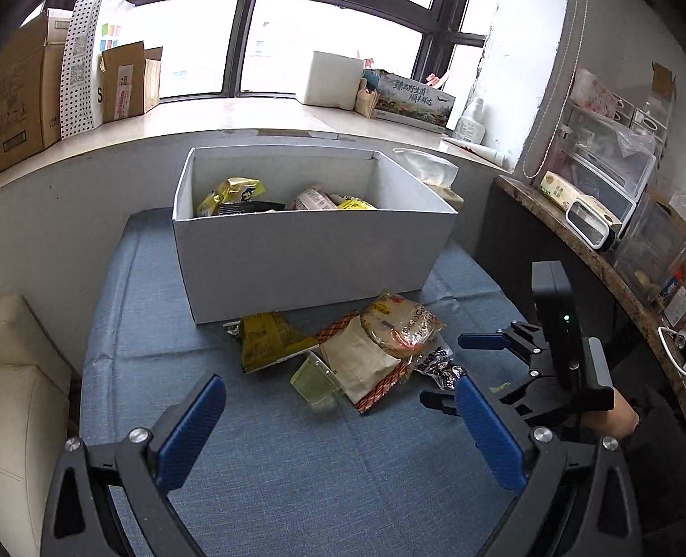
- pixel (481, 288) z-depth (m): 0.407
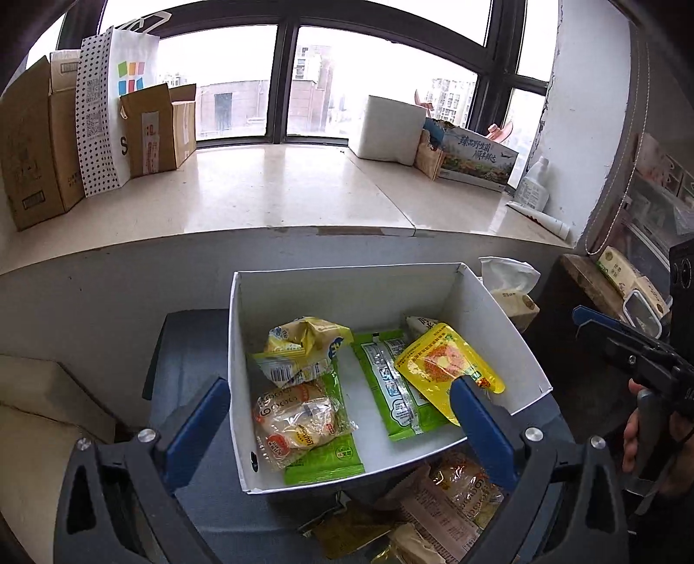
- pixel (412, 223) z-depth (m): 0.379
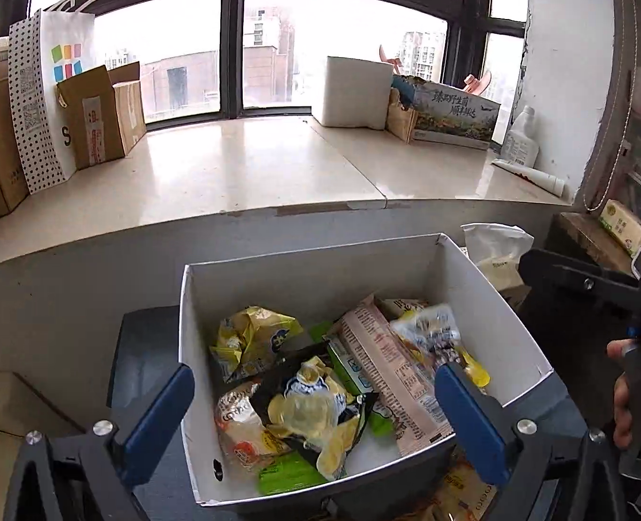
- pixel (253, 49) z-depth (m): 0.643
